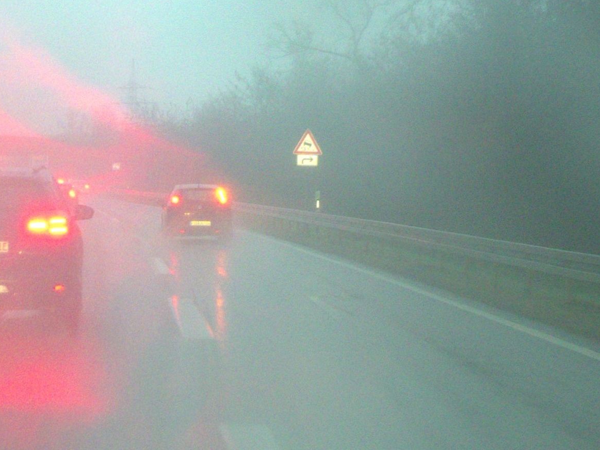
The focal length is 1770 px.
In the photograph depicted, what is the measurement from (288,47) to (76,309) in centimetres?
3489

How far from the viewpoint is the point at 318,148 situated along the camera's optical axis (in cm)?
5050

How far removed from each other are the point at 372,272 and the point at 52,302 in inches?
1375

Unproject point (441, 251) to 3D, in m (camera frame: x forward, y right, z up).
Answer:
(50.40, 4.01, -0.73)

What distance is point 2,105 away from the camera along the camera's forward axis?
15.8m

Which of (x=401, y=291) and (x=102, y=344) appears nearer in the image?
(x=102, y=344)

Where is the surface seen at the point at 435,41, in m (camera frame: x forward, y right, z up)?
(50.33, 3.85, 5.19)

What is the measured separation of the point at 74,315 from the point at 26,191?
1.20 metres

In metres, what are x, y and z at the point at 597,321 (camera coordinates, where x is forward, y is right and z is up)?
(19.09, 3.19, -1.03)

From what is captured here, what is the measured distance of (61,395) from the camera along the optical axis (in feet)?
51.8

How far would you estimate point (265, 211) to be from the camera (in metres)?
50.6

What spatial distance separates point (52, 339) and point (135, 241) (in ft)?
3.78

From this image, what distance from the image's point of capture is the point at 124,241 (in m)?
16.0

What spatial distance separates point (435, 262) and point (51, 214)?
1376 inches

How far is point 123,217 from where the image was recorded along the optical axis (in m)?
16.0

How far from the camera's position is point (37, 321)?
15878mm

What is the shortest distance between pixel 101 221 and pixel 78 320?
0.93 m

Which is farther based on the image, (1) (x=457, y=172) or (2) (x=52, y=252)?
(1) (x=457, y=172)

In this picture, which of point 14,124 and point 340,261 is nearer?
point 14,124

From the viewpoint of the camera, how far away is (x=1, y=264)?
1577cm

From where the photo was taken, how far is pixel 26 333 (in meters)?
15.8
